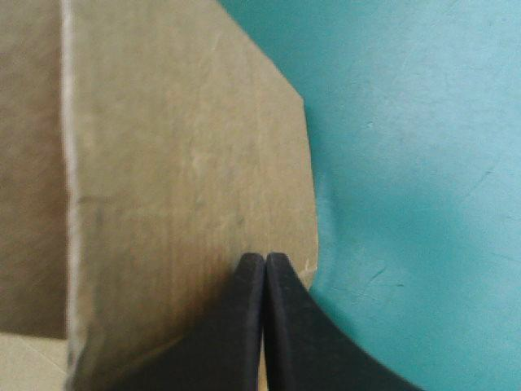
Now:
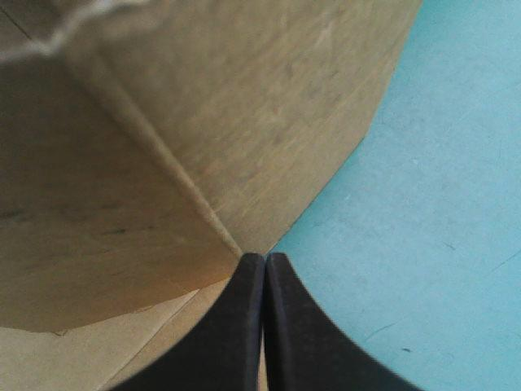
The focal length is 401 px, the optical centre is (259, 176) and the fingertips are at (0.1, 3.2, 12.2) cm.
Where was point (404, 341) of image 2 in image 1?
[398, 279]
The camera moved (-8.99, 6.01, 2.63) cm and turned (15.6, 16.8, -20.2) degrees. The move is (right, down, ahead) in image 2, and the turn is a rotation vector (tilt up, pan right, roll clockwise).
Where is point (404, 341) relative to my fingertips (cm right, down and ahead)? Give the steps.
In image 1: (398, 279)
Lens distortion: small
Without the rotation = (398, 279) rotated by (-15.6, -16.8, 20.2) degrees = (219, 424)
Disparity in x = 219 - 404 = -185 px
Pixels from centre = 219 - 259 = -40 px
Depth = (focal length × move right - pixels from centre × move ahead) / disparity = (401 × (-8.99) - (-40) × 2.63) / (-185) = (-3604.99 - (-105.2)) / (-185) = -3499.79 / (-185) = 18.9 cm
Right of the camera = (x - centre x) × depth / focal length = (404 - 259) × 18.9 / 401 = 6.8 cm
Down from the camera = (y - centre y) × depth / focal length = (341 - 176) × 18.9 / 401 = 7.8 cm
From the fingertips = (right, down, depth) - fingertips = (6.8, 7.8, 18.9) - (0.1, 3.2, 12.2) = (6.7, 4.6, 6.7) cm
Between the fingers? no
